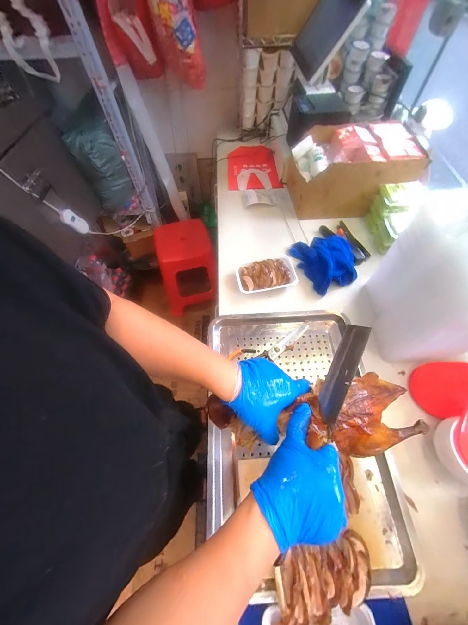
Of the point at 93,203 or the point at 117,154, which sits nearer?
the point at 117,154

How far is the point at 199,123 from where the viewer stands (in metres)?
1.178

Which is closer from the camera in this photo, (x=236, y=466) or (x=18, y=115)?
(x=236, y=466)

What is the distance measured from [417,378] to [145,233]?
4.530 feet

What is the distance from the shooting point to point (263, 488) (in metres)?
0.266

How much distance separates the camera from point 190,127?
1.220 metres

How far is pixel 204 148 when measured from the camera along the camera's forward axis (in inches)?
49.63

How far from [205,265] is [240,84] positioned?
751mm

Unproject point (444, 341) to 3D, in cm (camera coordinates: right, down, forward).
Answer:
(42.0, 5.7, 47.7)

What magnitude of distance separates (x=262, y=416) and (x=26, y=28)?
4.598 ft

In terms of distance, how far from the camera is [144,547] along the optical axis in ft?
0.848

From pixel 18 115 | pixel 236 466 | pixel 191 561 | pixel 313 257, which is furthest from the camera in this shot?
pixel 18 115

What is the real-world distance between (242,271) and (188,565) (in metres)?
0.594

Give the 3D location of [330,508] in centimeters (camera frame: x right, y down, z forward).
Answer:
(10.2, 20.7, 25.2)

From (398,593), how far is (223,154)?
140.9 cm

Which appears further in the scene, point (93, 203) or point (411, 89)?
point (93, 203)

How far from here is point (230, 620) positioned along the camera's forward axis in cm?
21.2

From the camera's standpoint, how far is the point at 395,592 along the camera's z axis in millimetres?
357

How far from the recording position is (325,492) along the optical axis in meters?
0.256

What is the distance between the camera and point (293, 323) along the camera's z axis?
0.589m

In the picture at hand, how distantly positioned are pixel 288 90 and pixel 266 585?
1.381m

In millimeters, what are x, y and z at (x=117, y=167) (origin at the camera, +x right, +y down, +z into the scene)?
(-532, -663, 1090)

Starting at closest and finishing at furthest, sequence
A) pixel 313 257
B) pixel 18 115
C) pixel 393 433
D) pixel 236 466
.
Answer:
pixel 393 433, pixel 236 466, pixel 313 257, pixel 18 115
